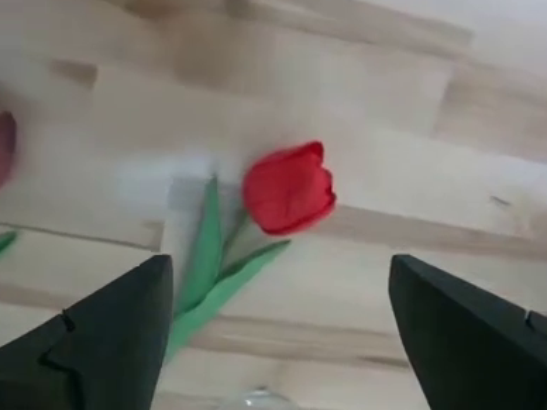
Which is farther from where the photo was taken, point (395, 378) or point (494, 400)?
point (395, 378)

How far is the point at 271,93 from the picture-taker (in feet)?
0.748

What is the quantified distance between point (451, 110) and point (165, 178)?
0.153m

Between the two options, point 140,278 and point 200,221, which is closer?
point 140,278

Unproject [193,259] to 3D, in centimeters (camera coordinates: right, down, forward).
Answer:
(-4.3, 2.9, 24.5)

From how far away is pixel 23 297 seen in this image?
9.36 inches

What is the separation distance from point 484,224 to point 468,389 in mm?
210

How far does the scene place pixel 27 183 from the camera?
22.1 cm

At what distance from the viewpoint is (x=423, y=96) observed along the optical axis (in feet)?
0.792

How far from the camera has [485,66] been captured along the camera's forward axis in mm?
242

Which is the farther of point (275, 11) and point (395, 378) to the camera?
point (395, 378)

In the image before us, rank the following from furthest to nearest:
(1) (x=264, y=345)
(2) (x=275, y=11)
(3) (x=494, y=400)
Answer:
(1) (x=264, y=345) → (2) (x=275, y=11) → (3) (x=494, y=400)

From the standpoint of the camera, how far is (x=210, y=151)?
0.759 ft

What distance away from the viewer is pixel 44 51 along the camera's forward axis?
206 mm

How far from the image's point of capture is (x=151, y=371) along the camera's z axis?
0.088 meters

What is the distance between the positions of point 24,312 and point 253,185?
14.2 centimetres

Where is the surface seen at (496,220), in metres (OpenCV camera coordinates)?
(0.128, 0.009, 0.270)

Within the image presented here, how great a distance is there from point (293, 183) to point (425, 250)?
0.101 m

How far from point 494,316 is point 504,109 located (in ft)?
0.679

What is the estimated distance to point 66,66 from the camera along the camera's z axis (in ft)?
0.686

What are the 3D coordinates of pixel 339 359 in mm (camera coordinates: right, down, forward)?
(39, 94, 281)

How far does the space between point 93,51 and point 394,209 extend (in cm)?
17.4

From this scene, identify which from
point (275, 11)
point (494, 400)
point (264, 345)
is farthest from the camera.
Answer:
point (264, 345)
